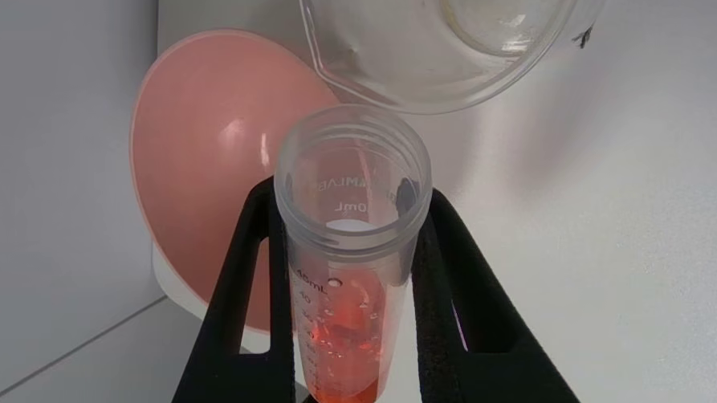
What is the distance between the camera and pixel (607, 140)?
Roughly 23.6 cm.
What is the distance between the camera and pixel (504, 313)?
Roughly 8.6 cm.
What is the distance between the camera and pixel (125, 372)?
Roughly 42.6 cm.
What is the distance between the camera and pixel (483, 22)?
Roughly 23.9 cm.
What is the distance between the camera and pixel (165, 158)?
Roughly 28.2 cm.
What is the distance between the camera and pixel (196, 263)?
Roughly 28.7 cm.
